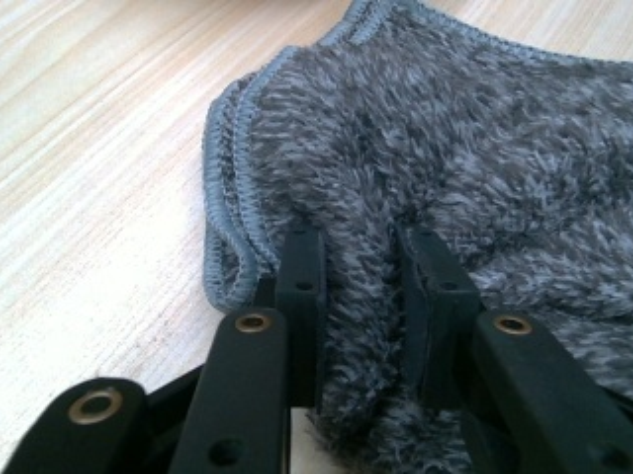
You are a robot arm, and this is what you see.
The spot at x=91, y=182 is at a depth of 0.132 meters.
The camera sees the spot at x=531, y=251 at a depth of 0.097 meters.
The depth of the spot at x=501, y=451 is 0.061 meters.
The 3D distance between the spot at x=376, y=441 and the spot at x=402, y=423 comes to 0.006 meters.
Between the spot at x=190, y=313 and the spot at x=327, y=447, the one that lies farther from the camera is the spot at x=190, y=313.
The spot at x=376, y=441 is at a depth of 0.083 meters.
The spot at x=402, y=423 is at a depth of 0.083 meters.
